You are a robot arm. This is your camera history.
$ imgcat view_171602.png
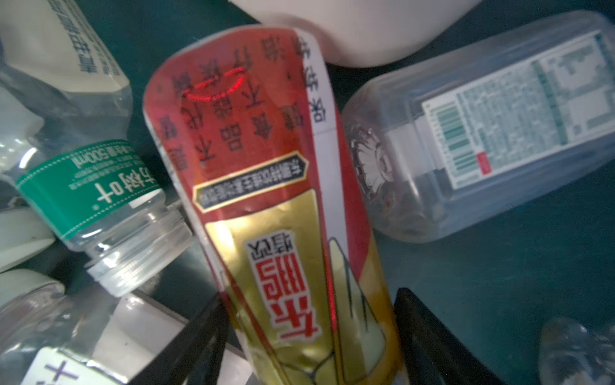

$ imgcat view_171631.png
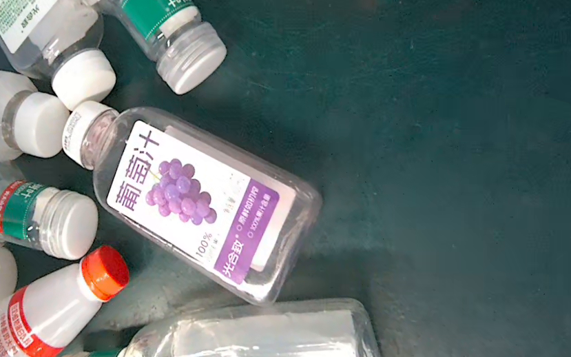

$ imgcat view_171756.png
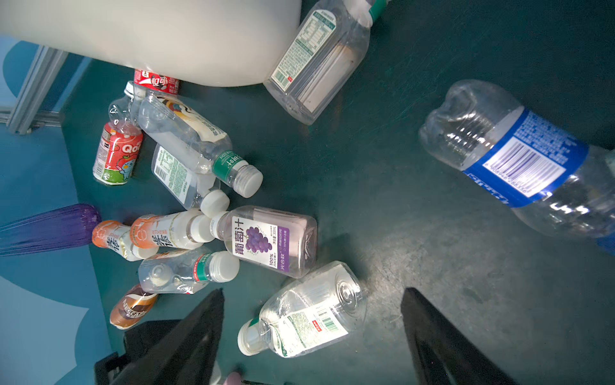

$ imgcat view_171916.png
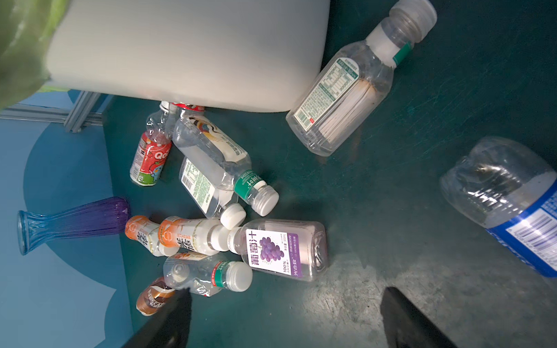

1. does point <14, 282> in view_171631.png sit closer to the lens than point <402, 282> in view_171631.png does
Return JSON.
{"estimate": false}
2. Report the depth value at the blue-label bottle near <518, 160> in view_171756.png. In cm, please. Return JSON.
{"estimate_cm": 14.0}
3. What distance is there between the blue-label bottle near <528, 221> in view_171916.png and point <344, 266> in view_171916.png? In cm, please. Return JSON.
{"estimate_cm": 18.3}
